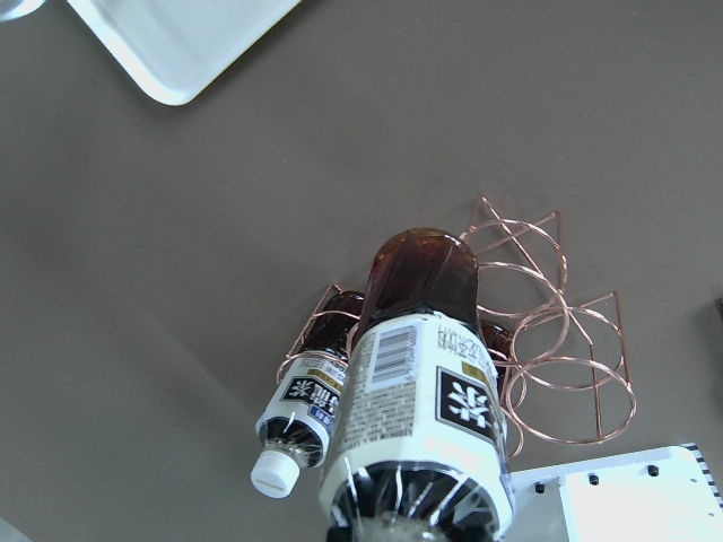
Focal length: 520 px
Between pixel (392, 156) and pixel (133, 473), the nearer to the camera turns out to be pixel (392, 156).
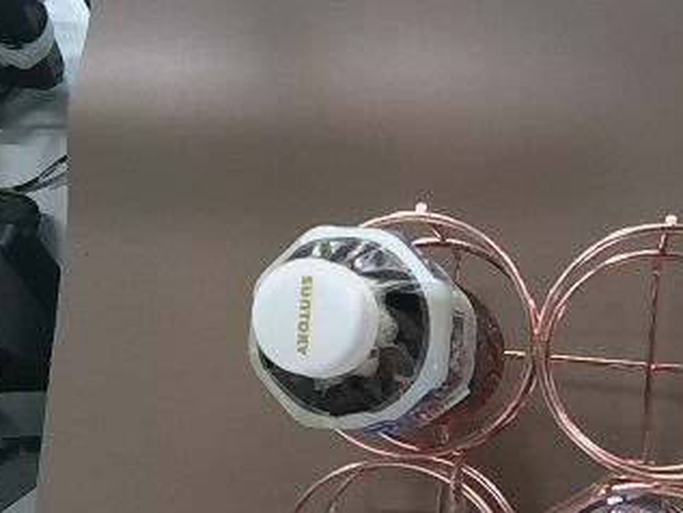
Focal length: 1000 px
Between pixel (22, 223) and pixel (436, 164), the nearer to the camera turns out to be pixel (436, 164).
